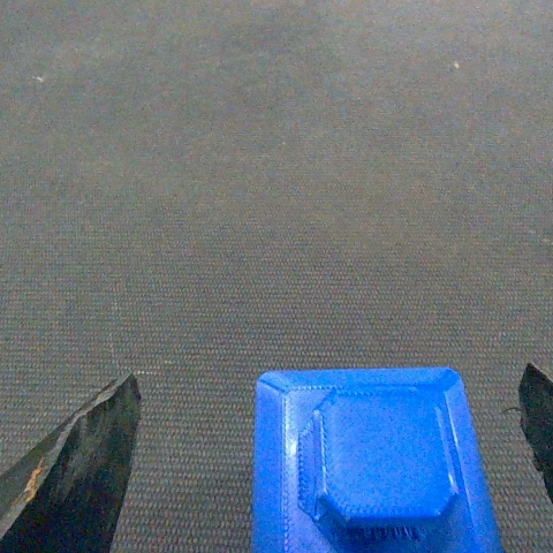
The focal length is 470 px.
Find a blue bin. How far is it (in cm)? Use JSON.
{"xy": [369, 466], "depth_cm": 7.2}
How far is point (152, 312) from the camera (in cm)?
19.1
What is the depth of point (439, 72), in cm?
30.1
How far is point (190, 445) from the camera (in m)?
0.16
